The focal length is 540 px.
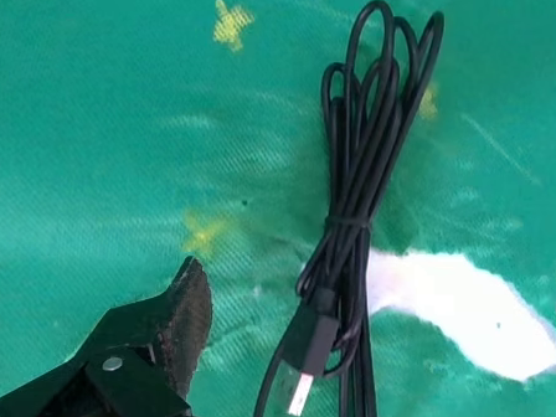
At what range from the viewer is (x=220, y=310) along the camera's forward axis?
189 mm

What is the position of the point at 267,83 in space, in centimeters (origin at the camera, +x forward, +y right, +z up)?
(19.5, -0.3, 4.4)

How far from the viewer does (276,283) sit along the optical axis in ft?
0.628

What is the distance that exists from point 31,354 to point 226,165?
0.088 meters

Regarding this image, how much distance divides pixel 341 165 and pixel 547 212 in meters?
0.087

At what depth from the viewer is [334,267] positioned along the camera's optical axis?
0.182 meters

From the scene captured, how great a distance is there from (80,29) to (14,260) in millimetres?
78

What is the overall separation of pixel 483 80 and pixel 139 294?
0.149 meters

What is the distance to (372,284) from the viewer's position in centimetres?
19.5

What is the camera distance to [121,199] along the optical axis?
0.618 feet

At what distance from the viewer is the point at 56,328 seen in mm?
184

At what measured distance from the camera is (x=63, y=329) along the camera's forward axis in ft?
0.604

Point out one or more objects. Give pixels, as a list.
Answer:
- mouse cable (350, 232)

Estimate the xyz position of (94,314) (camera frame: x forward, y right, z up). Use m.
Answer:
(0.186, -0.060, -0.035)

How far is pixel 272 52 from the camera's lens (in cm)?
19.6
